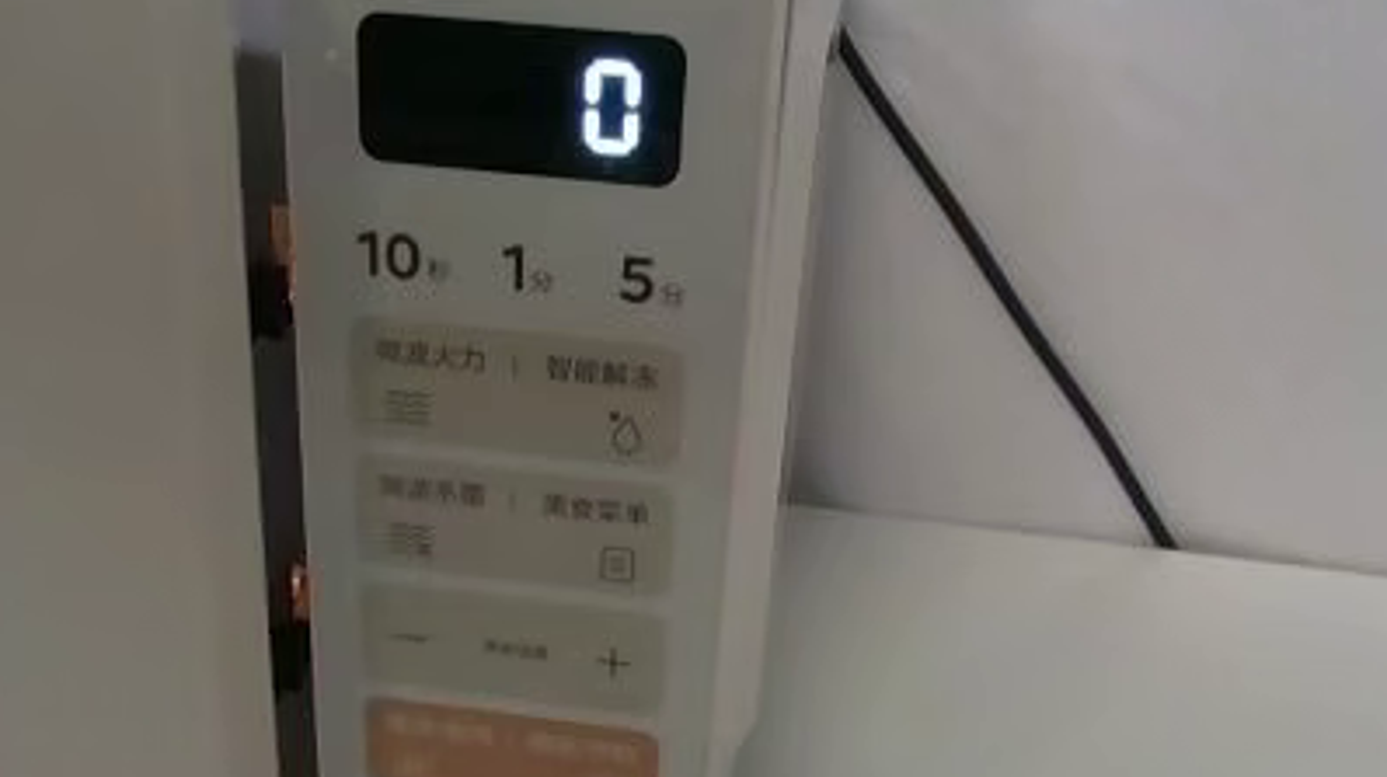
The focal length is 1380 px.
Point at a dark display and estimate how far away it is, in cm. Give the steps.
Position in the image: (458, 95)
Edges: (360, 86), (683, 113)
Apparent size = √((683 - 360)² + (113 - 86)²) = 324 px
Actual size ≈ 5.4 cm
Distance from the camera = focal length · actual size / apparent size = 1380 · 5.4 / 324 = 23.0 cm
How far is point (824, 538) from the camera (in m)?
0.563
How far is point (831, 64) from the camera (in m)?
0.511
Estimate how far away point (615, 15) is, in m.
0.215
